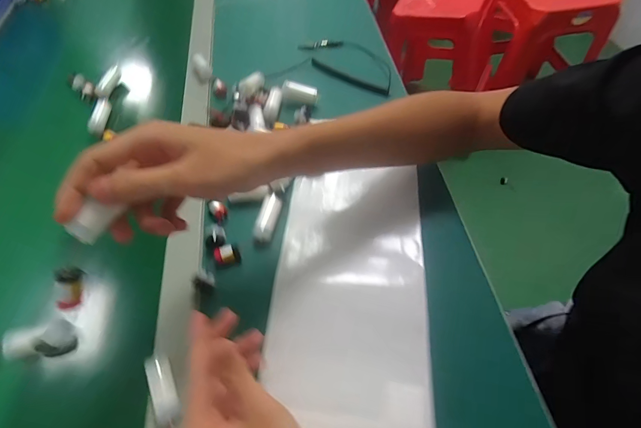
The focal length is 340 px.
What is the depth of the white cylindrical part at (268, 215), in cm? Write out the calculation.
Edges: (275, 192), (258, 243)
Actual size ≈ 6.0 cm
Apparent size = sqrt((275 - 258)^2 + (243 - 192)^2) = 54 px
Distance from the camera = focal length * actual size / apparent size = 340 * 6.0 / 54 = 37.8 cm
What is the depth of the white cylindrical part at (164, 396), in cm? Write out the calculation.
Edges: (155, 354), (170, 427)
Actual size ≈ 6.5 cm
Apparent size = sqrt((170 - 155)^2 + (427 - 354)^2) = 75 px
Distance from the camera = focal length * actual size / apparent size = 340 * 6.5 / 75 = 29.5 cm
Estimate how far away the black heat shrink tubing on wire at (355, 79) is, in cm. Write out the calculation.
Edges: (311, 62), (389, 92)
Actual size ≈ 12.9 cm
Apparent size = sqrt((389 - 311)^2 + (92 - 62)^2) = 84 px
Distance from the camera = focal length * actual size / apparent size = 340 * 12.9 / 84 = 52.2 cm
